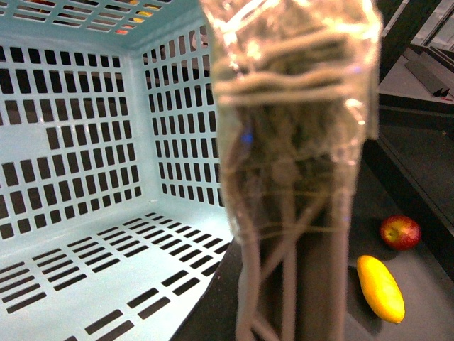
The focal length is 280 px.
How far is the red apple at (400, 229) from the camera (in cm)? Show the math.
True size: about 8.5 cm
Opposite edges: (400, 215), (400, 250)
Size in pixels = 250 - 215 = 35 px
Distance from the camera = focal length * true size / size in pixels = 280 * 8.5 / 35 = 68.0 cm
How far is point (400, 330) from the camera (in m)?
0.51
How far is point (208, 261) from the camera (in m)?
0.27
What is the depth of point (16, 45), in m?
0.25
